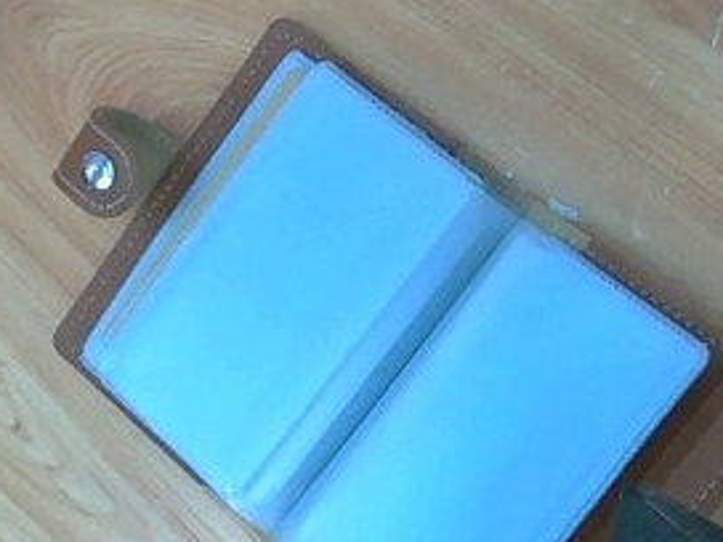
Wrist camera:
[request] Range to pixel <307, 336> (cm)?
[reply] 26.7
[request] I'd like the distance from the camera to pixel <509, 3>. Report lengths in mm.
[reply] 274
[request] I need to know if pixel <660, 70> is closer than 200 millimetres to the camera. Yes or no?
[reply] No
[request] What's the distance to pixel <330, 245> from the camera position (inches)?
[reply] 10.6
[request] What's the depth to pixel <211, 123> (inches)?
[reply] 11.4
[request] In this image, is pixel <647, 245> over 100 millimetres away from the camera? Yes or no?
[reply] Yes
